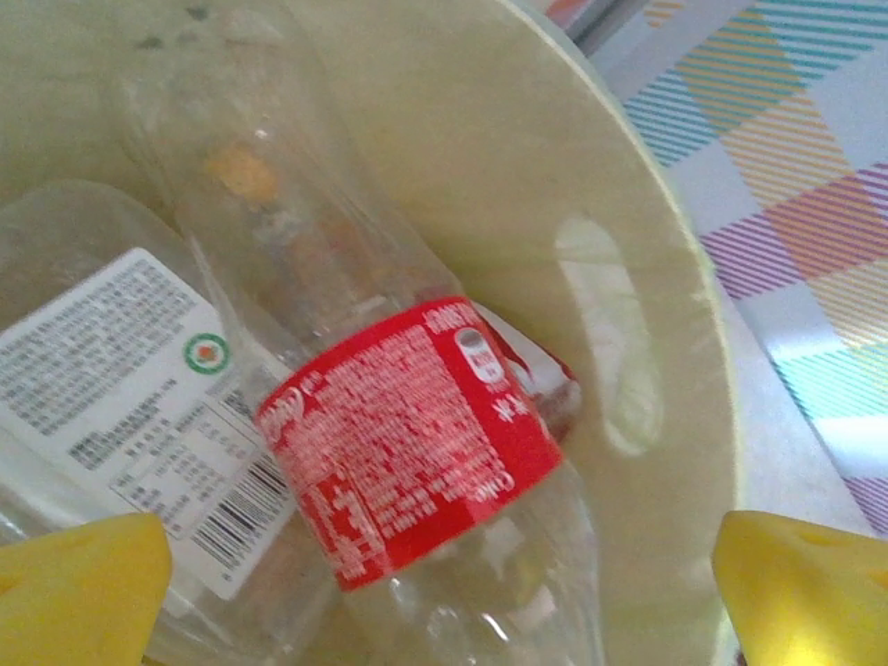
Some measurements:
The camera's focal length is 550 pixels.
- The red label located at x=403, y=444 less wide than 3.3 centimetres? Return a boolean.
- False
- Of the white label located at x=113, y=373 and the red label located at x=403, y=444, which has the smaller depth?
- The red label
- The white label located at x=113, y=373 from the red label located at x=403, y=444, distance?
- ~0.083 metres
